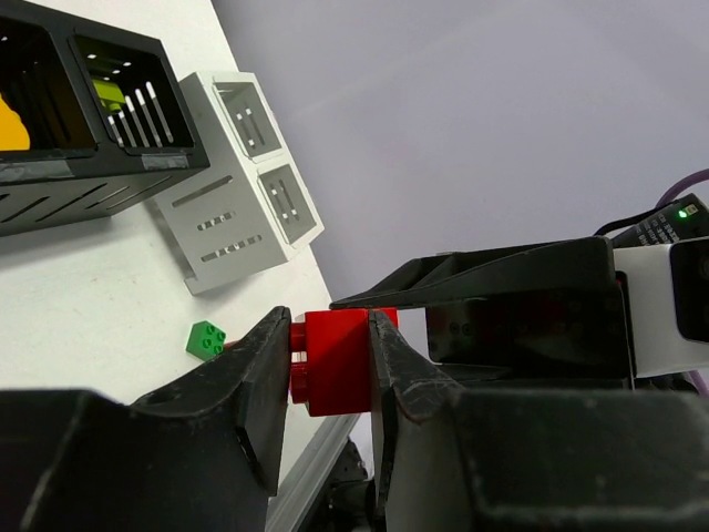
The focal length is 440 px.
Pixel column 308, row 262 is at a depth of 0.726 m.
Looking through the camera, pixel column 92, row 292 is about 0.374 m away.
Given pixel column 540, row 101 and pixel column 620, row 289, the farther one from the lens is pixel column 540, row 101.
Straight-line distance, pixel column 308, row 262 to pixel column 540, row 101: 0.428 m.
The Euclidean distance from pixel column 582, row 226 to pixel column 620, row 289 measures 0.529 m.
The actual distance between pixel column 92, row 292 and pixel column 180, row 96 is close to 0.182 m.
In camera coordinates, pixel column 582, row 226 has a depth of 0.653 m.
The range from the camera to pixel column 180, row 96 is 0.347 m.
